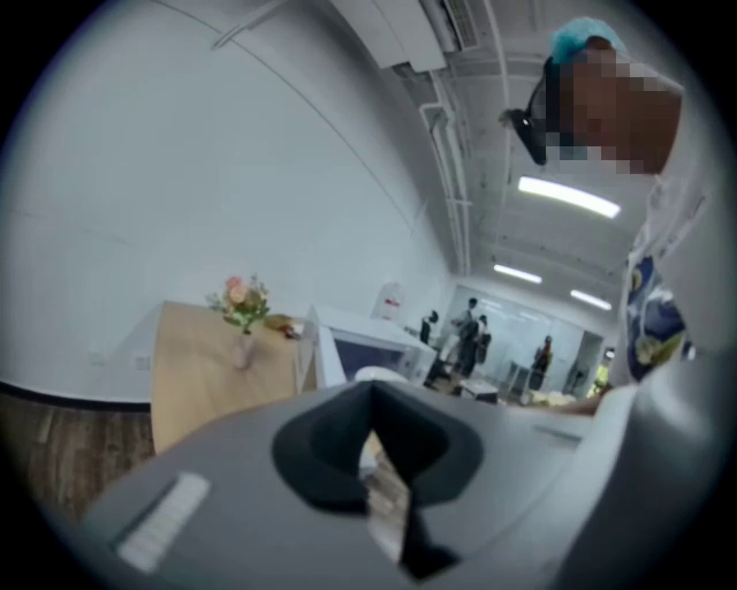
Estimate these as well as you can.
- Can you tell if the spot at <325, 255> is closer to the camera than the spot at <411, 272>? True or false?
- true
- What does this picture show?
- It shows a wide-angle view from a gripper in an indoor room, with flowers on a table, a person close by on the right and other people farther back.
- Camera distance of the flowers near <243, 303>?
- 0.36 m
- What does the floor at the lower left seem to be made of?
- Wood or wood-look planks
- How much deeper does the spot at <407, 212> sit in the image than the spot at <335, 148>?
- 1.02 m
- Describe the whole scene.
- A fisheye view looks past a grey gripper with a dark opening into a white-walled room with long ceiling lights. A vase of flowers stands on a table to the left, next to a white box-like object with a dark front. A person with a blurred face and a blue head covering leans in at the right, and several people stand in the background.
